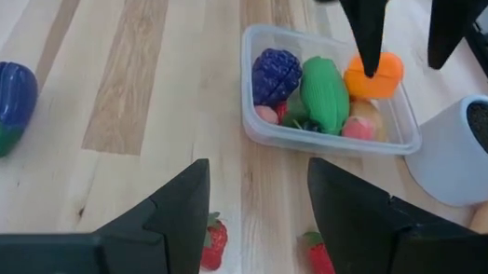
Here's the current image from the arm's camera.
Imagine a barrier running down the right edge of the frame. Which would be nearer to it sideways, the eggplant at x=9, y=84 or the strawberry at x=216, y=233?
the strawberry
If this image were a map with north pointing up, which of the strawberry at x=216, y=233 or the eggplant would lie further north?
the eggplant
If this image were shown on a transparent display and viewed from its back, is the eggplant to the left or right of the strawberry at x=216, y=233?
right
In standard image coordinates, where y grows downward, which of the strawberry at x=216, y=233 or the eggplant has the smaller y value?
the eggplant
